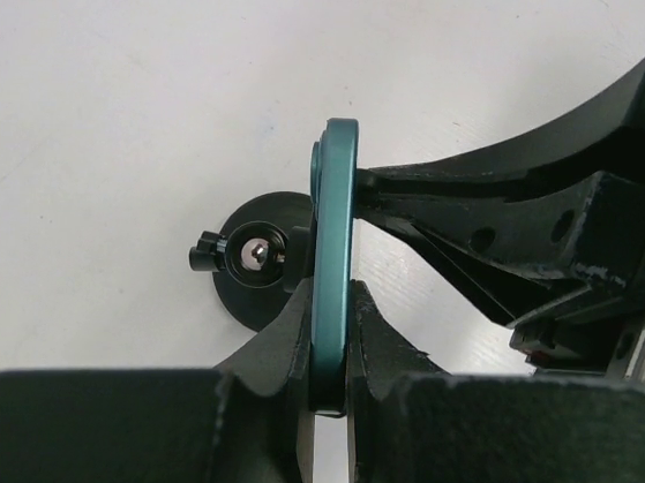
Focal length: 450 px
1. What's the range from the camera to the spot at (403, 17)? [cm]
42.8
2. Between the spot at (192, 284) and the spot at (214, 22), which is at greater depth?
spot at (214, 22)
3. Give the depth of the spot at (125, 430) relative to the camera. [cm]
3.2
4. how far away is the spot at (292, 149) from the camera in this shot
[cm]
38.7
5. Distance between the spot at (214, 22) and the spot at (403, 17) please
[cm]
17.8
6. What's the z-distance of the spot at (336, 16) from the camera? [cm]
42.5
7. Camera-to-spot at (232, 104) range? [cm]
39.7
